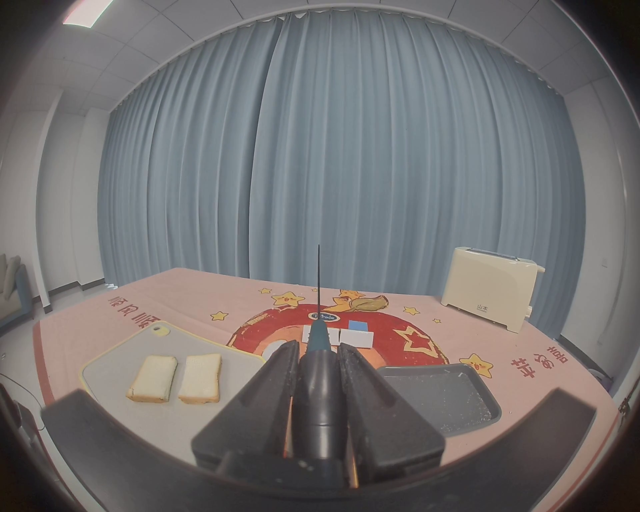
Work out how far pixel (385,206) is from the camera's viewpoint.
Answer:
90.1 centimetres.
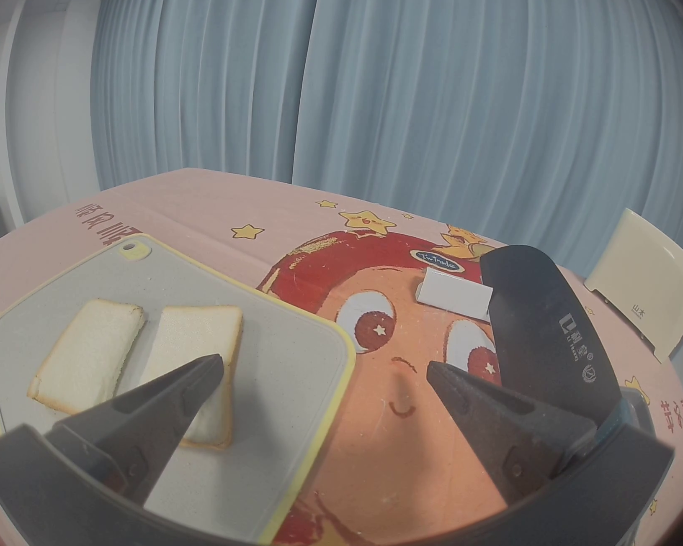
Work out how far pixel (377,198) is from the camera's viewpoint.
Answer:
87.3 centimetres.
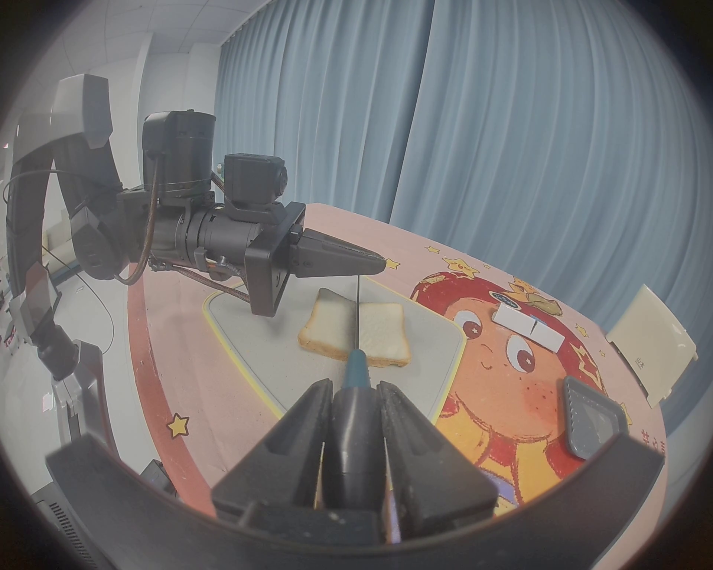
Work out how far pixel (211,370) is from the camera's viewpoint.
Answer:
13.1 centimetres.
